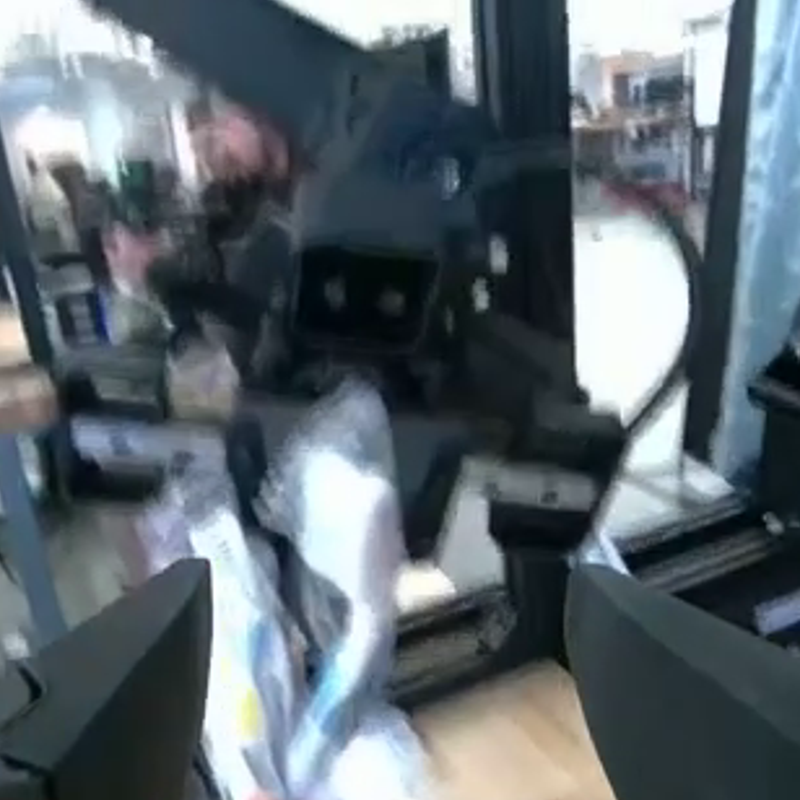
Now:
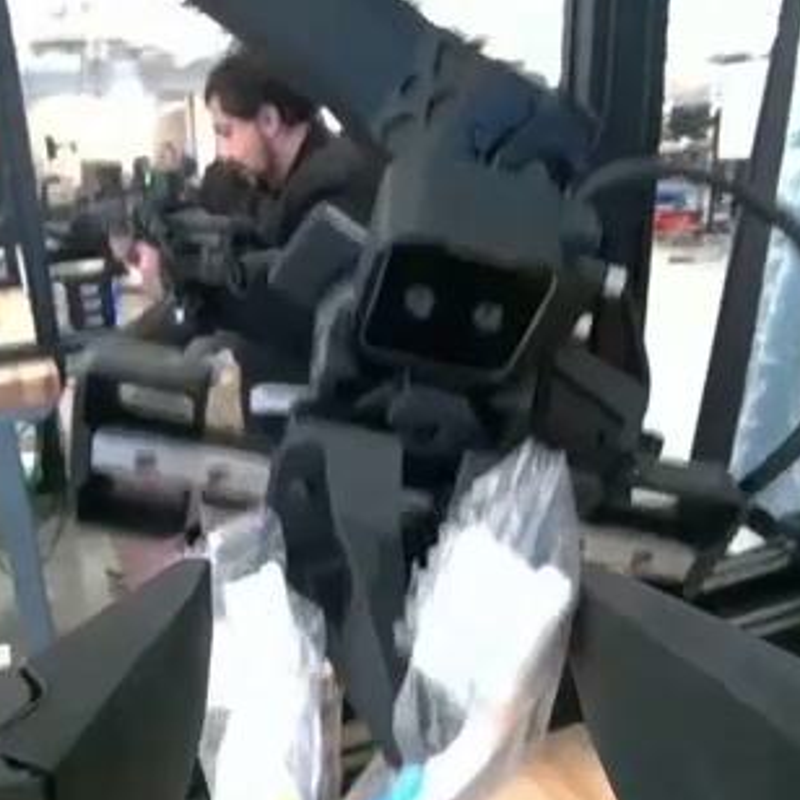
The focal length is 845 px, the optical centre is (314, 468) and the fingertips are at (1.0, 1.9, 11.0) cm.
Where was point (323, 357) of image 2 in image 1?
[263, 344]
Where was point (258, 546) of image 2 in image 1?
[216, 503]
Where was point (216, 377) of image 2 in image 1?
[179, 368]
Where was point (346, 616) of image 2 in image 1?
[292, 559]
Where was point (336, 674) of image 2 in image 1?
[289, 609]
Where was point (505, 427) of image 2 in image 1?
[422, 391]
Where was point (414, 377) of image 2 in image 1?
[336, 356]
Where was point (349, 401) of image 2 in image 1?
[285, 380]
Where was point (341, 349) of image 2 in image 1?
[277, 336]
